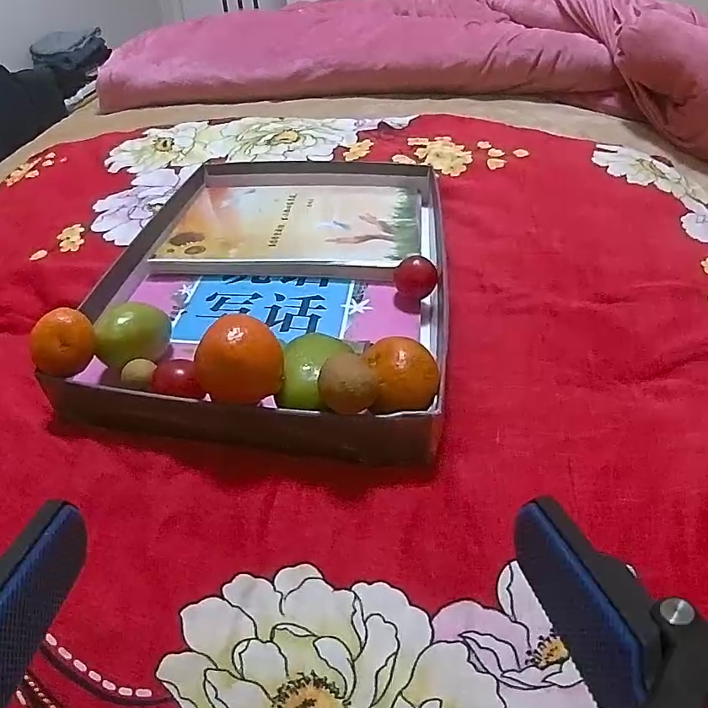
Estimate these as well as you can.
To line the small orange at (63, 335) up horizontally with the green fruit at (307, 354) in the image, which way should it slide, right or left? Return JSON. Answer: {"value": "right"}
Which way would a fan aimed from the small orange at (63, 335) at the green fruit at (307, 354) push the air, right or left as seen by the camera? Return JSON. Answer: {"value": "right"}
